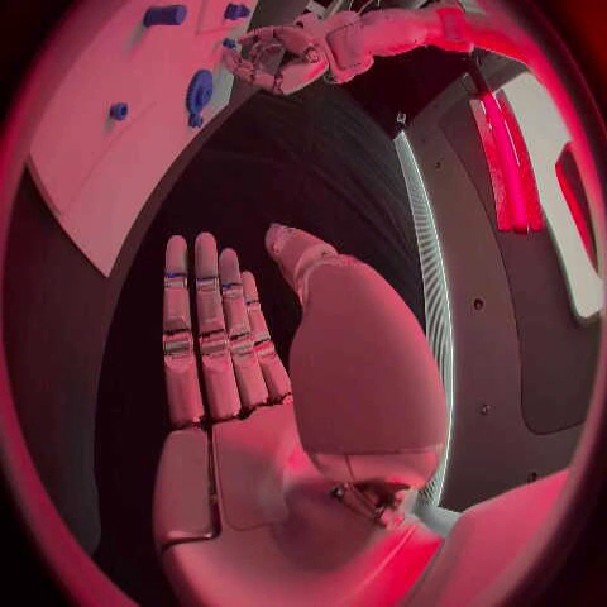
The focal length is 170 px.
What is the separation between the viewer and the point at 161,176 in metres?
0.18

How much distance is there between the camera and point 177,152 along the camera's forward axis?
198mm

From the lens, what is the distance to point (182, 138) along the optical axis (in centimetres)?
19.1
